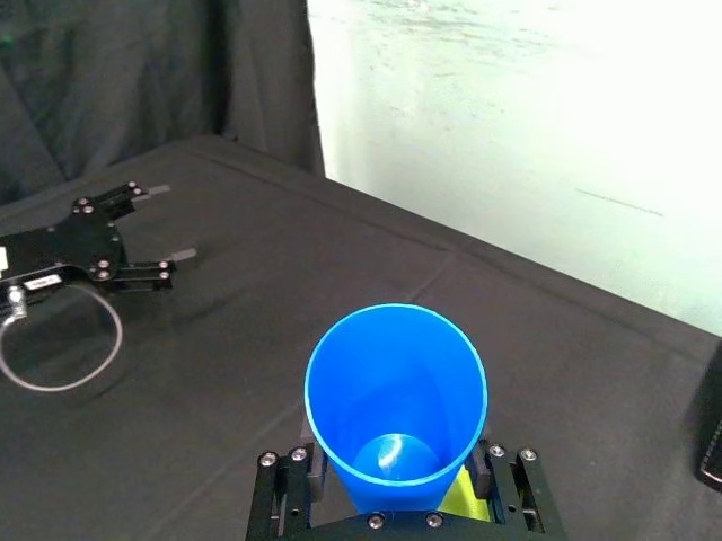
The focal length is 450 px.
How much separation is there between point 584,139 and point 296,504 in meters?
0.659

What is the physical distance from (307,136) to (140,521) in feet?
2.358

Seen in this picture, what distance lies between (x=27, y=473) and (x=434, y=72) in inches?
29.65

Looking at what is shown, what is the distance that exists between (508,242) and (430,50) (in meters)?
0.365

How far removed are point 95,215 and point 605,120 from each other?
2.043 ft

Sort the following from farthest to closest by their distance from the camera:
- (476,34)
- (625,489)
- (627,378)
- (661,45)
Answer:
(476,34) → (661,45) → (627,378) → (625,489)

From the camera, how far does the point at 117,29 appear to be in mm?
674

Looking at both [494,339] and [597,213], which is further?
[597,213]

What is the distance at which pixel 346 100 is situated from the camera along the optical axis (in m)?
0.939

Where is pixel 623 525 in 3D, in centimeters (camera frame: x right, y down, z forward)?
(16.5, 15.9, 28.1)

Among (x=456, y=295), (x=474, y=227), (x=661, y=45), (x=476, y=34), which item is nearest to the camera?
(x=456, y=295)

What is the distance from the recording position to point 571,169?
67.3 cm

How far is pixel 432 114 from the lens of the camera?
802mm

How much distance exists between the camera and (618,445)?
321 mm

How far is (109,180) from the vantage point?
2.324 feet

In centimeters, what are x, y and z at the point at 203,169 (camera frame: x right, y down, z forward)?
(-26.1, -17.5, 71.6)

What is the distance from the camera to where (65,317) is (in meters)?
0.465

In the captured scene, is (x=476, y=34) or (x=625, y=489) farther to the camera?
(x=476, y=34)

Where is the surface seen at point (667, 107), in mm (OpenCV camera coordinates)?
(376, -212, 547)

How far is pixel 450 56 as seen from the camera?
0.719 metres

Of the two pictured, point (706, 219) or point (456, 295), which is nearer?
point (456, 295)

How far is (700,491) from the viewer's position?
294mm

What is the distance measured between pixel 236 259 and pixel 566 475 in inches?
15.65
